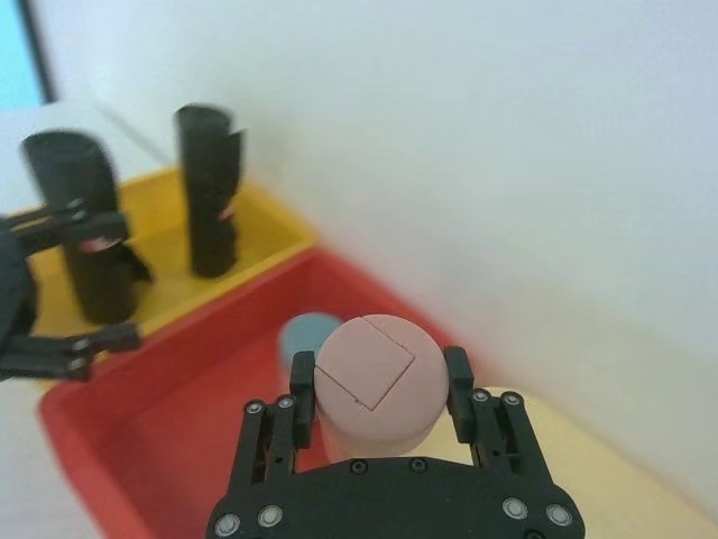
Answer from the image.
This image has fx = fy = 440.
Query: What depth would a depth sensor at the camera report for pixel <353, 177>, in m? Tell me briefly.
Result: The z-distance from the camera to pixel <353, 177> is 0.372m.
Query: For this image, determine the depth of pixel <42, 503>. Answer in m. Tell me briefly.
Result: Measured from the camera, pixel <42, 503> is 0.277m away.
Query: Compare the depth of pixel <611, 224> and pixel <309, 94>; which is closer to the camera? Tell me briefly.
Result: Looking at pixel <611, 224> and pixel <309, 94>, what sits nearer the lens is pixel <611, 224>.
Query: If I'm looking through this camera, how far away is pixel <407, 192>, in m? Tell me briefly.
Result: The estimated depth of pixel <407, 192> from the camera is 0.344m.
Query: Estimate how far pixel <407, 192> lies from pixel <371, 90> in the physical scene. Answer in m. Tell me briefly.
Result: The distance of pixel <371, 90> from pixel <407, 192> is about 0.080m.
Query: Checking: how far is pixel <42, 503> from pixel <333, 259>, in m? Tell me briefly.
Result: Going straight from pixel <42, 503> to pixel <333, 259> covers 0.262m.
Query: Pixel <333, 259> vs pixel <371, 90>, which is nearer the lens? Tell me briefly.
Result: Between pixel <333, 259> and pixel <371, 90>, the lens is nearest to pixel <371, 90>.
